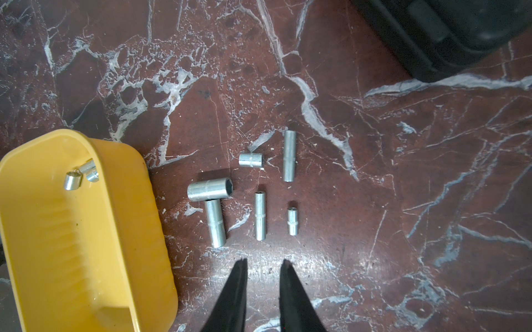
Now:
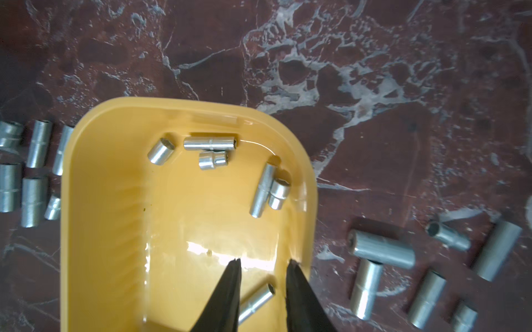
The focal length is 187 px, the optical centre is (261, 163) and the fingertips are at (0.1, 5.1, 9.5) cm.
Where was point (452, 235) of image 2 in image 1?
[248, 157]
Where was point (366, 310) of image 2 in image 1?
[218, 240]
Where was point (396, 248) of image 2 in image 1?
[214, 183]
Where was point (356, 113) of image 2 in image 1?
[171, 102]
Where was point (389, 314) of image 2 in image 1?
[248, 240]
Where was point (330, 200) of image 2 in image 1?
[178, 169]
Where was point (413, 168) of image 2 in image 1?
[218, 122]
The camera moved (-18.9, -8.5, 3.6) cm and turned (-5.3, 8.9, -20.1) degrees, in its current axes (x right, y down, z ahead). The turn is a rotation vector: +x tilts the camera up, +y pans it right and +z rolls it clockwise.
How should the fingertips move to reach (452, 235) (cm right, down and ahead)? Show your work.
Same point in image 1: (248, 157)
Lens distortion: small
Corrected for the turn = (248, 157) rotated by (5.3, -8.9, 20.1) degrees = (225, 130)
Disparity in x = 225 − 452 = -227 px
Pixels from centre = 225 − 261 = -36 px
Depth = (focal length × move right − pixels from centre × move ahead) / disparity = (187 × (-18.9) − (-36) × 3.6) / (-227) = (-3534.3 − (-129.6)) / (-227) = -3404.7 / (-227) = 15.0 cm
Right of the camera ≈ 15.3 cm
Down from the camera ≈ 5.4 cm
From the fingertips = (right, down, depth) − fingertips = (15.3, 5.4, 15.0) − (0.1, 5.1, 9.5) = (15.2, 0.3, 5.5) cm
Between the fingers? no
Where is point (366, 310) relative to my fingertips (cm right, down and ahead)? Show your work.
Same point in image 1: (218, 240)
Lens distortion: small
Corrected for the turn = (218, 240) rotated by (5.3, -8.9, 20.1) degrees = (166, 200)
Disparity in x = 166 − 366 = -200 px
Pixels from centre = 166 − 261 = -95 px
Depth = (focal length × move right − pixels from centre × move ahead) / disparity = (187 × (-18.9) − (-95) × 3.6) / (-200) = (-3534.3 − (-342)) / (-200) = -3192.3 / (-200) = 16.0 cm
Right of the camera ≈ 9.1 cm
Down from the camera ≈ 11.8 cm
From the fingertips = (right, down, depth) − fingertips = (9.1, 11.8, 16.0) − (0.1, 5.1, 9.5) = (9.0, 6.7, 6.5) cm
Between the fingers? no
